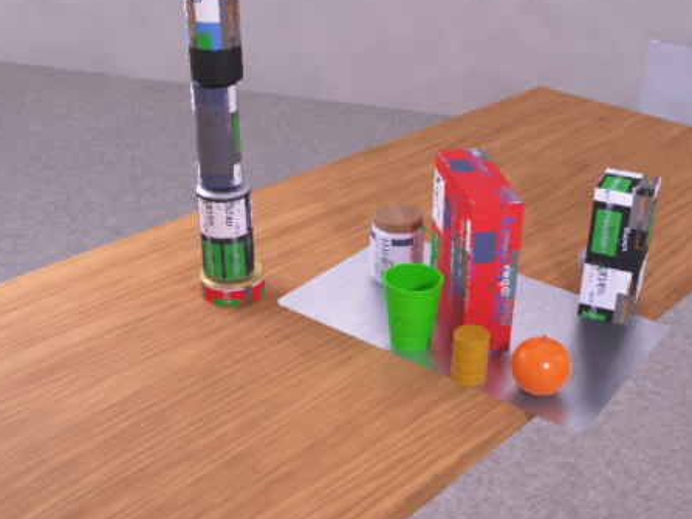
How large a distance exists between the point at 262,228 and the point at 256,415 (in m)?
0.456

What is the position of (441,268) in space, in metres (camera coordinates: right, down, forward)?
(0.122, 0.012, 1.121)

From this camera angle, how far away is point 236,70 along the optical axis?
1.038m

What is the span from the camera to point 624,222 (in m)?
1.057

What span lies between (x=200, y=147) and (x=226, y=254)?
139 millimetres

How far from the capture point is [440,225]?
1.113 metres

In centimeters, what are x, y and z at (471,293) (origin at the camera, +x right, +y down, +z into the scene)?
(14.4, 3.9, 101.8)

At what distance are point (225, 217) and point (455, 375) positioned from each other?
1.122 feet

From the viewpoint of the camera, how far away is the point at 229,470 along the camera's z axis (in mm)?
889

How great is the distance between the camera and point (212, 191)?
1.099m

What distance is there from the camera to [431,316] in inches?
41.29

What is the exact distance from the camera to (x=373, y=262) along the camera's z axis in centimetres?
120.5

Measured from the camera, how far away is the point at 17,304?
1170mm

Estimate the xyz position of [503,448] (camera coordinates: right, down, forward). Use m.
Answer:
(0.395, 0.472, 2.203)

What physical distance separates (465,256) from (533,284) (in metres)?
0.240

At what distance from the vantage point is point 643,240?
1057 millimetres

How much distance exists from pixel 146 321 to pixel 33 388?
168 millimetres
